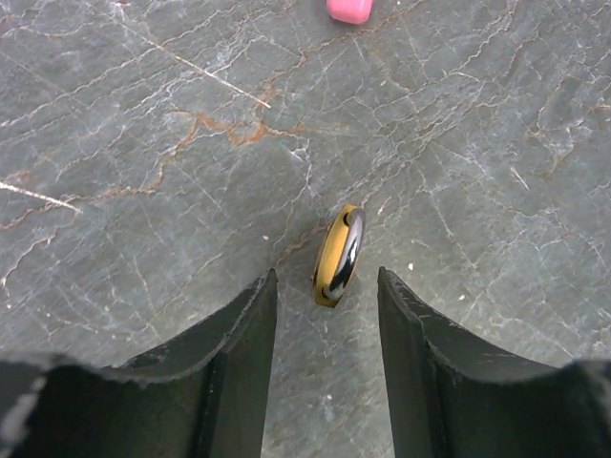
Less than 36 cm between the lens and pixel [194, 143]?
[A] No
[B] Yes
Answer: [B] Yes
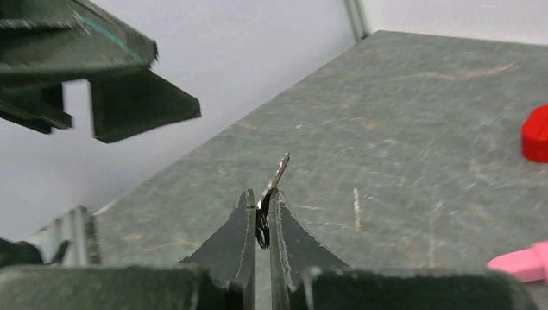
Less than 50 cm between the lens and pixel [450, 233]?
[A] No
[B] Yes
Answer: [B] Yes
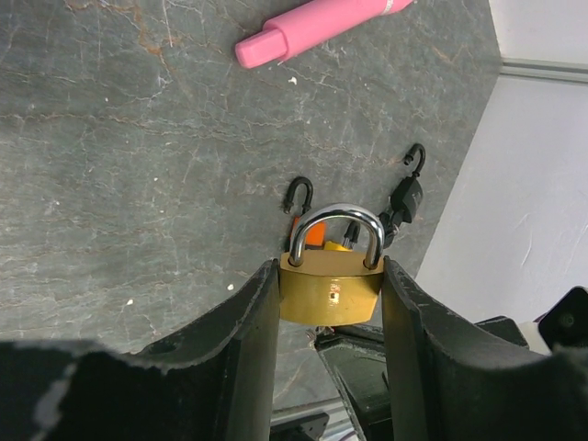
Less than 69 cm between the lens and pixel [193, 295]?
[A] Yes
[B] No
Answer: [A] Yes
